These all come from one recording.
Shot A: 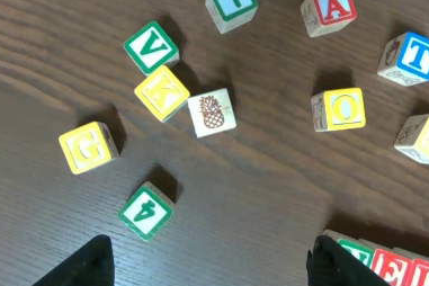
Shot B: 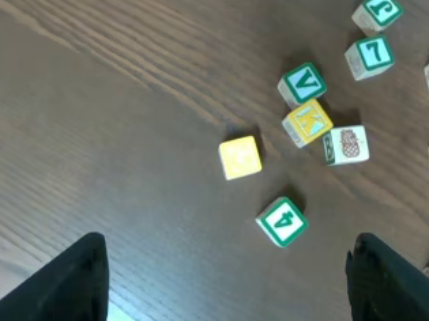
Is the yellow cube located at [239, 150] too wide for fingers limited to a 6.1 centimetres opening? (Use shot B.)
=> no
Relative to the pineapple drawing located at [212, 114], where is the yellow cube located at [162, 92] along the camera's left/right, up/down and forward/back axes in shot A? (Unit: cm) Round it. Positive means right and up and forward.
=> [-4, 2, 0]
